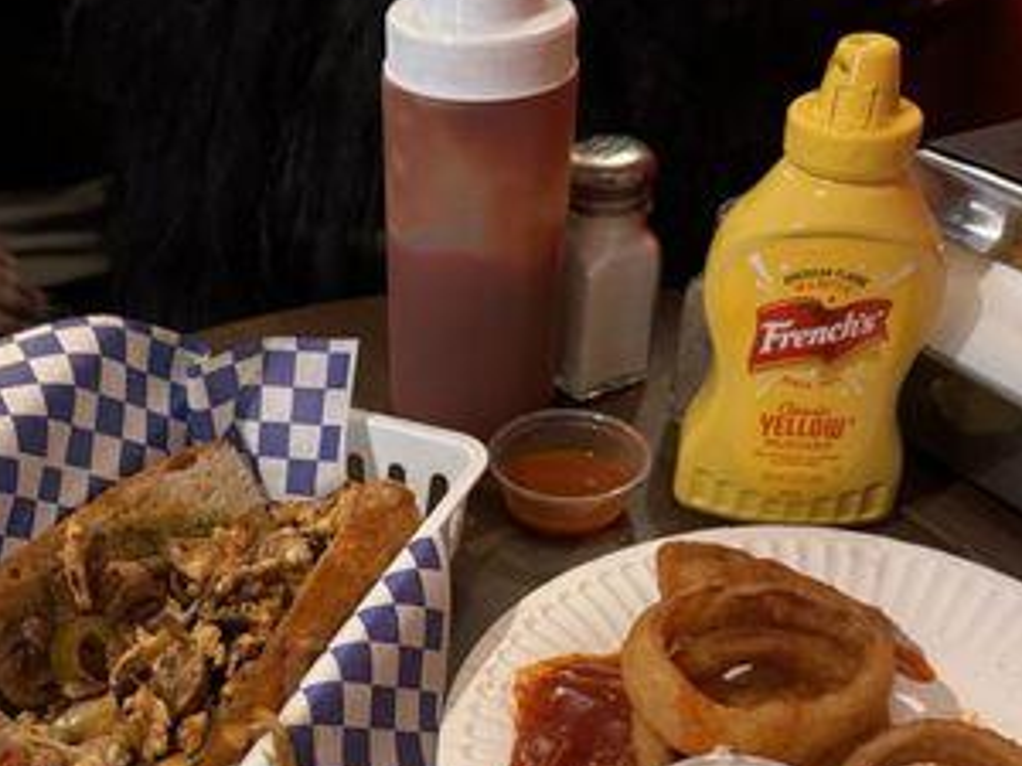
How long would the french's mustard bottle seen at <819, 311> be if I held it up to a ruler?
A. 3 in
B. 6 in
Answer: B
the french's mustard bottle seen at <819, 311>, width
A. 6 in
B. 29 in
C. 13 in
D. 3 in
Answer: D
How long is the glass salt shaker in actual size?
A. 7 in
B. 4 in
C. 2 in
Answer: B
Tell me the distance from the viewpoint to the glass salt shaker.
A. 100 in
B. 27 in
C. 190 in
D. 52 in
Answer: B
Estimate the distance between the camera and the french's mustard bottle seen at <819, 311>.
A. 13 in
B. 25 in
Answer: B
